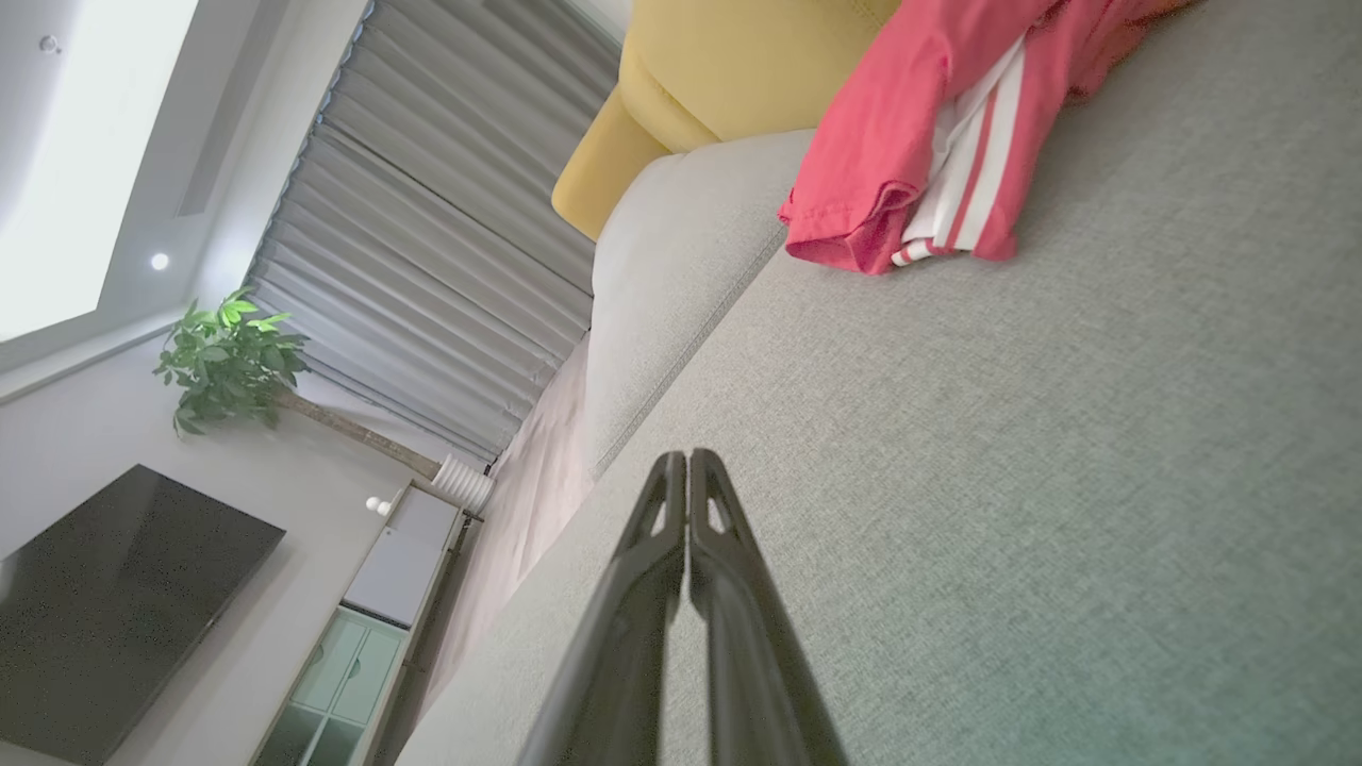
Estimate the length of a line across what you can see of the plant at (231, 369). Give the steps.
Physical size: about 70.1 cm
Edge pixels: (224, 300), (237, 422)
Apparent size = sqrt((237 - 224)^2 + (422 - 300)^2) = 123 px
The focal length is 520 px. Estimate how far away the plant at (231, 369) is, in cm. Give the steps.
Distance = focal length * physical size / apparent size = 520 * 70.1 / 123 = 296.4 cm
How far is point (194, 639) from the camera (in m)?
1.956
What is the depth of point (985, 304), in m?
0.198
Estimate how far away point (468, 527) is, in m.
3.388
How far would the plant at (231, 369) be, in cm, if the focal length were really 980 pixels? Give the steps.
Distance = focal length * physical size / apparent size = 980 * 70.1 / 123 = 558.5 cm
